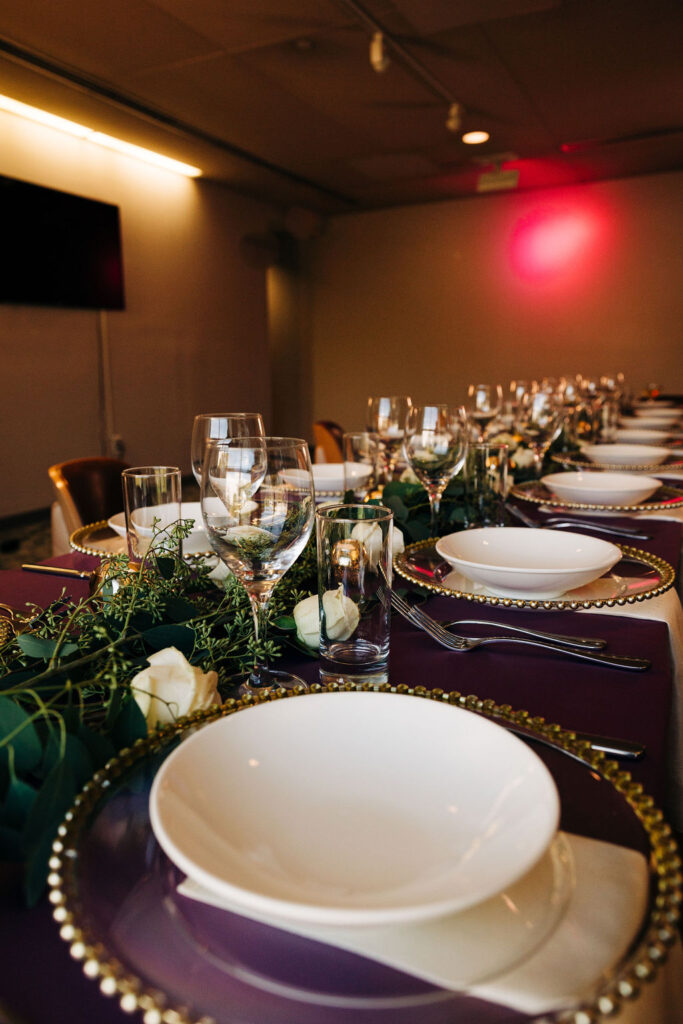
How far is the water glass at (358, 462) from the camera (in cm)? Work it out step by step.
Opposite edges: (359, 432), (361, 502)
Real span: about 17.8 cm
Apparent span = sqrt((361 - 359)^2 + (502 - 432)^2) = 70 px
Focal length: about 710 px
Distance from the camera = focal length * real span / apparent span = 710 * 17.8 / 70 = 180.5 cm
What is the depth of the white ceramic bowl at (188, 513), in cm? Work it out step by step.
Opposite edges: (109, 526), (202, 514)
Real span: about 14.5 cm
Apparent span = sqrt((202 - 109)^2 + (526 - 514)^2) = 94 px
Distance from the camera = focal length * real span / apparent span = 710 * 14.5 / 94 = 109.5 cm
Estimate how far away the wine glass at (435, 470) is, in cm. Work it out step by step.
Opposite edges: (436, 405), (436, 529)
Real span: about 21.7 cm
Apparent span = 529 - 405 = 124 px
Distance from the camera = focal length * real span / apparent span = 710 * 21.7 / 124 = 124.2 cm
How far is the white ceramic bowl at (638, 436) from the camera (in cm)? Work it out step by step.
Opposite edges: (614, 435), (669, 438)
Real span: about 22.4 cm
Apparent span = sqrt((669 - 614)^2 + (438 - 435)^2) = 55 px
Distance from the camera = focal length * real span / apparent span = 710 * 22.4 / 55 = 289.2 cm
